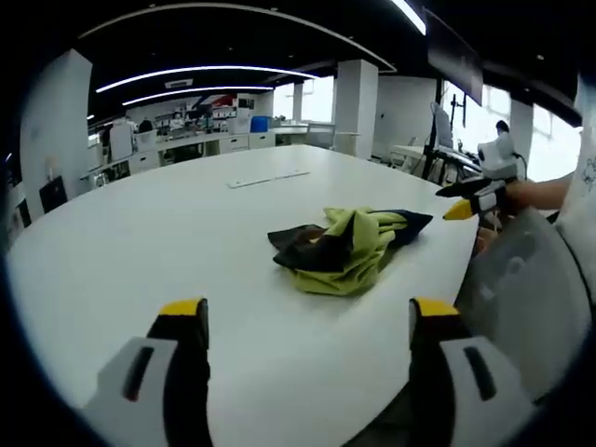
1. What depth does the camera see the surface at [185, 103] at?
Approximately 491.8 cm.
2. ok so the surface at [211, 245] and the surface at [375, 310], which one is further away from the camera in this shot
The surface at [211, 245].
3. Depth reading at the surface at [397, 69]?
Approximately 376.8 cm.
4. How far does the surface at [393, 135] lie from the point of view of this shot?
Approximately 471.3 cm.
5. Looking at this photo, what's the depth of the surface at [294, 309]?
Approximately 21.0 cm.
6. Find the depth of the surface at [341, 199].
Approximately 49.8 cm.
